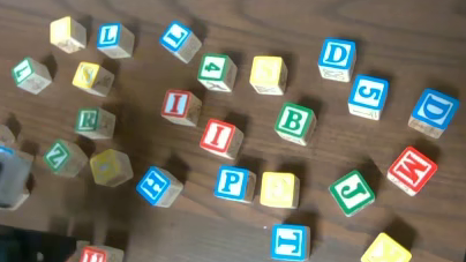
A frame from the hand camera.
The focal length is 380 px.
### If this image were displayed mirrored, would the yellow cube at [386, 257] show up on the left or right half?
a: right
b: left
b

### Would the yellow cube at [386, 257] have to move leftward in the picture to reach its centre?
a: no
b: yes
b

